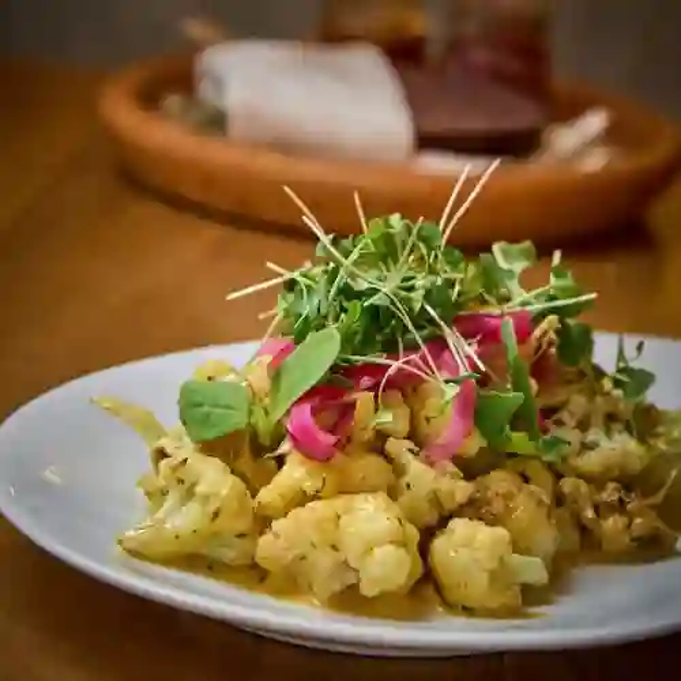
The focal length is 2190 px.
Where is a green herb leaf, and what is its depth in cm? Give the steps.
Position in the image: (520, 380)
Edges: (504, 319), (535, 439)
Apparent size = sqrt((535 - 504)^2 + (439 - 319)^2) = 124 px
Physical size: about 4.2 cm
Distance from the camera = focal length * physical size / apparent size = 2190 * 4.2 / 124 = 74.2 cm
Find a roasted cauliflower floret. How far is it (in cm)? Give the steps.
Position in the image: (343, 546)
Edges: (258, 545), (417, 548)
Apparent size = sqrt((417 - 258)^2 + (548 - 545)^2) = 159 px
Physical size: about 5.1 cm
Distance from the camera = focal length * physical size / apparent size = 2190 * 5.1 / 159 = 70.2 cm
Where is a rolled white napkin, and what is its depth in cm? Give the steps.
Position in the image: (309, 98)
Edges: (195, 71), (413, 123)
Apparent size = sqrt((413 - 195)^2 + (123 - 71)^2) = 224 px
Physical size: about 12.0 cm
Distance from the camera = focal length * physical size / apparent size = 2190 * 12.0 / 224 = 117.3 cm
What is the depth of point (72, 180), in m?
1.20
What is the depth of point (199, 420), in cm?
72.8
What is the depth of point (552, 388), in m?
0.78
